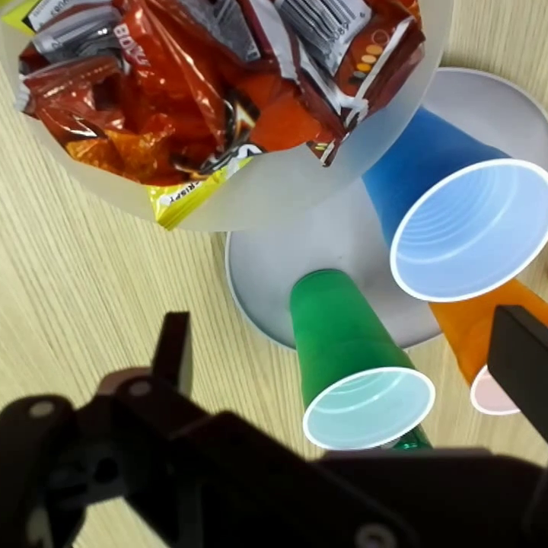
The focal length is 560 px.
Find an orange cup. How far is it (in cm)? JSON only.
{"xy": [463, 317], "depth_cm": 42.8}
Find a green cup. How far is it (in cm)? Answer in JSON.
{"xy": [369, 396], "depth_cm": 39.3}
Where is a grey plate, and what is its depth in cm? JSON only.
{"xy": [332, 238], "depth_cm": 43.3}
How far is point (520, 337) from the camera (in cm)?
14.4
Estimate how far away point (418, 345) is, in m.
0.517
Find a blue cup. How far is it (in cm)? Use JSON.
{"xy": [466, 200], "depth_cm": 35.5}
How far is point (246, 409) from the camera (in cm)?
54.9
